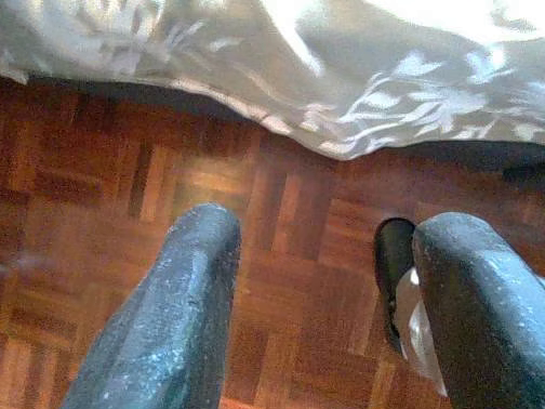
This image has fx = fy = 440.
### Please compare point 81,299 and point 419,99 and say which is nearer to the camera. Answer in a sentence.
Out of point 81,299 and point 419,99, closest to the camera is point 419,99.

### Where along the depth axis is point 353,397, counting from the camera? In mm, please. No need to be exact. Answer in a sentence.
Point 353,397 has a depth from the camera of 700 mm.

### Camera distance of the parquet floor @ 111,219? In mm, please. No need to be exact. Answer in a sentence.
The z-distance from the camera to the parquet floor @ 111,219 is 764 mm.

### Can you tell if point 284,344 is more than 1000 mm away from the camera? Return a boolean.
false

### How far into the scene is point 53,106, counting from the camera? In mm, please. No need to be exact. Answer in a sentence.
The depth at point 53,106 is 774 mm.

